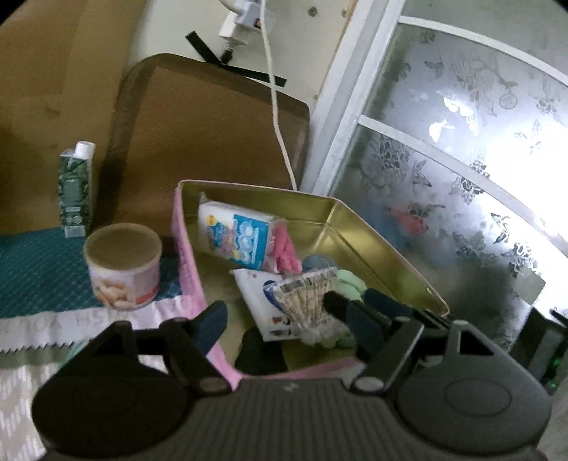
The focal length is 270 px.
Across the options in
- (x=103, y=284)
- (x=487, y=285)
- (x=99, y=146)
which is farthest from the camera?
(x=487, y=285)

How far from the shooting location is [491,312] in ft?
1.204

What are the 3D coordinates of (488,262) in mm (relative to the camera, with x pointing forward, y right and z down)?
(368, 347, 32)

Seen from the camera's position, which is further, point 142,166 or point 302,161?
point 302,161

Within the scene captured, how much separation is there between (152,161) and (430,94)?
0.511 m

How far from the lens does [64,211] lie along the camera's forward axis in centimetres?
26.0

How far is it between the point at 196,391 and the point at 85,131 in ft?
1.318

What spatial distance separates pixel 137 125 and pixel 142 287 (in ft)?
0.815

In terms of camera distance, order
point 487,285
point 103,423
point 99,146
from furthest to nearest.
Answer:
point 487,285 → point 99,146 → point 103,423

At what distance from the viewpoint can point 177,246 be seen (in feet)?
0.987

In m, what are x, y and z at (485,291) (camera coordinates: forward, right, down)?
(0.376, 0.350, 0.085)

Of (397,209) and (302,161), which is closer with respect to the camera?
(397,209)

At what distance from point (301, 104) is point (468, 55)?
358mm

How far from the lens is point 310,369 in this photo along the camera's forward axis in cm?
16.7

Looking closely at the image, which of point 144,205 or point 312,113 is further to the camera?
point 312,113

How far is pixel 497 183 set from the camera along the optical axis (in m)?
0.339

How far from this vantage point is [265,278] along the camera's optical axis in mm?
288

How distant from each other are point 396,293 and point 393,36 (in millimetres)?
534

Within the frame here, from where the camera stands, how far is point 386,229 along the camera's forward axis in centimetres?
52.1

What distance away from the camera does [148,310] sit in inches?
9.35

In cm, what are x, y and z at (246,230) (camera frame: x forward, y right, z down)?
(29.3, -4.9, -1.5)

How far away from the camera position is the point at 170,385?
0.056 m

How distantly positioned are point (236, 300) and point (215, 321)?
0.163m
